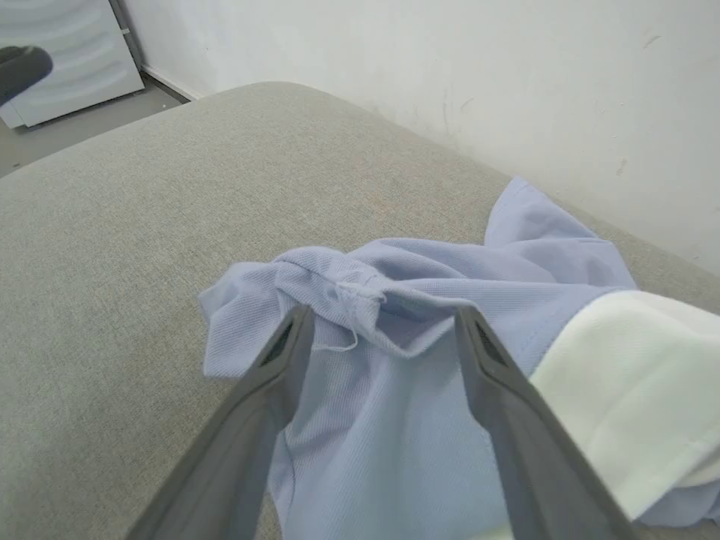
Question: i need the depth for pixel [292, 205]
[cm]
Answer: 33.2

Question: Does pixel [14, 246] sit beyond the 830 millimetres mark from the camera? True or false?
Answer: False

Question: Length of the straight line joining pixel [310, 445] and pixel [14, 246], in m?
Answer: 0.349

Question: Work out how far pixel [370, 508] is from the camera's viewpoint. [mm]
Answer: 139

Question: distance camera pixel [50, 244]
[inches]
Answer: 13.0

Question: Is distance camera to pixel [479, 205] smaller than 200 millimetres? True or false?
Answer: False

